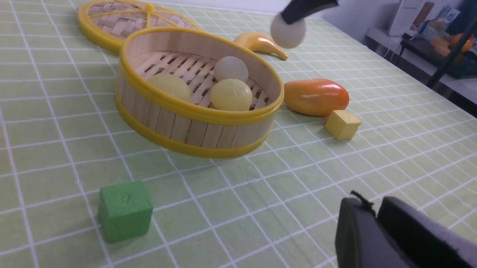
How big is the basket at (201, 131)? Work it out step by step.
Real size ≈ 19.4 cm
Edges: (120, 67), (273, 120)
Size in pixels = √((273 − 120)² + (120 − 67)²) = 162 px
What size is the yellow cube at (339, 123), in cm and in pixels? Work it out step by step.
Real size ≈ 4.9 cm
Edges: (328, 117), (355, 133)
Size in pixels = √((355 − 328)² + (133 − 117)²) = 31 px
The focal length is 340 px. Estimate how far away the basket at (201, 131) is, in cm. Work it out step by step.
Depth = focal length × real size / size in pixels = 340 × 19.4 / 162 = 40.7 cm
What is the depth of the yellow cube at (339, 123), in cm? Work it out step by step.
Depth = focal length × real size / size in pixels = 340 × 4.9 / 31 = 53.7 cm
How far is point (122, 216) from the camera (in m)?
0.269
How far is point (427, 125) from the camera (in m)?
0.690
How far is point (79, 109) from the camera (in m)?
0.401
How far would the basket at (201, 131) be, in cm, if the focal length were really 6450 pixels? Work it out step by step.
Depth = focal length × real size / size in pixels = 6450 × 19.4 / 162 = 772.4 cm
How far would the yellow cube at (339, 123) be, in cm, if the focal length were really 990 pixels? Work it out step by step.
Depth = focal length × real size / size in pixels = 990 × 4.9 / 31 = 156.5 cm
